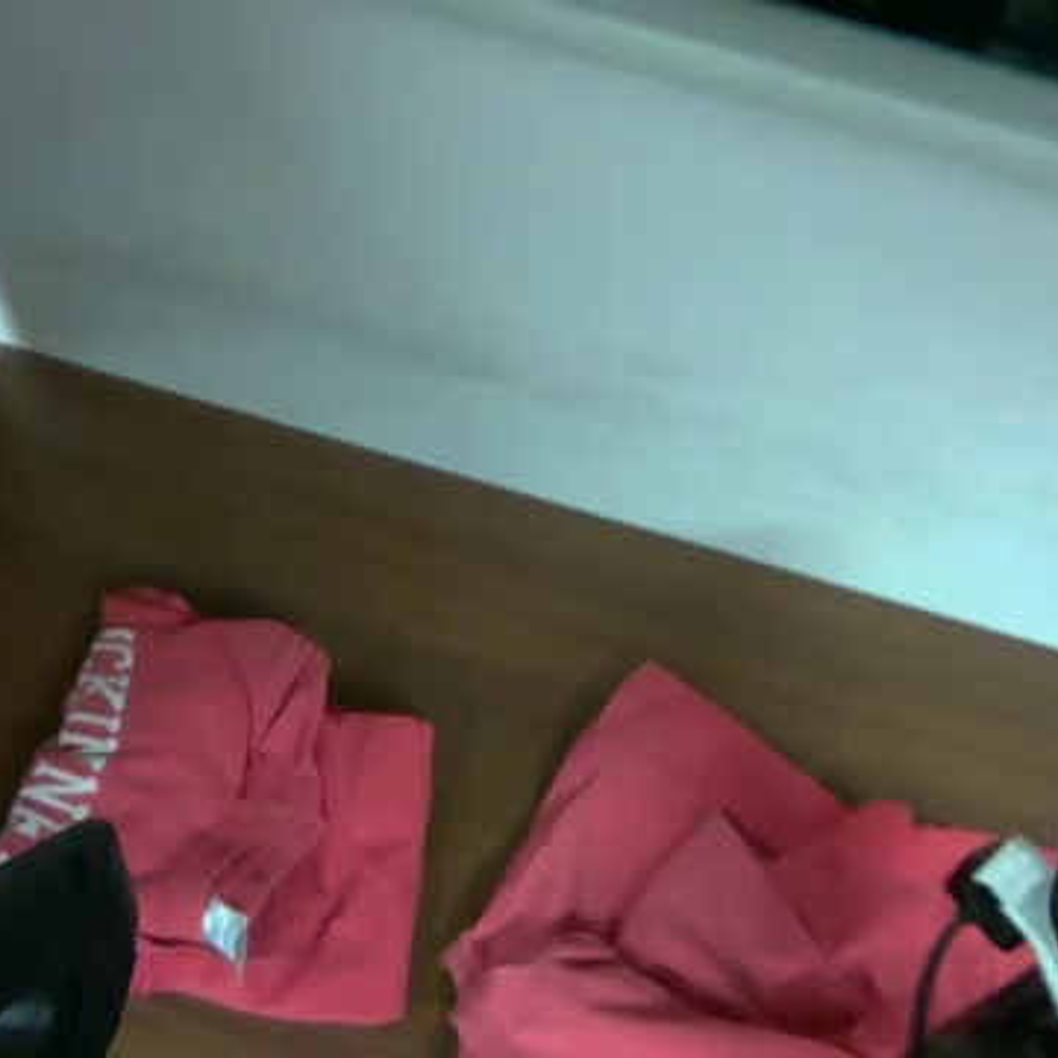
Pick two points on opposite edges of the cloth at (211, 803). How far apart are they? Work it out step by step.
True size ≈ 22.1 cm
Endpoints: (29, 770), (420, 841)
Size in the image = sqrt((420 - 29)^2 + (841 - 770)^2) = 397 px
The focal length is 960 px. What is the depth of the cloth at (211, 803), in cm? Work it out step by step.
Depth = focal length * true size / size in the image = 960 * 22.1 / 397 = 53.4 cm
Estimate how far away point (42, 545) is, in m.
0.673
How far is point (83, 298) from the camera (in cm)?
71.3
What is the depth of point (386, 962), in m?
0.532
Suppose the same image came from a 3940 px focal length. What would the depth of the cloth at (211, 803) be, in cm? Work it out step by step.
Depth = focal length * true size / size in the image = 3940 * 22.1 / 397 = 219.3 cm
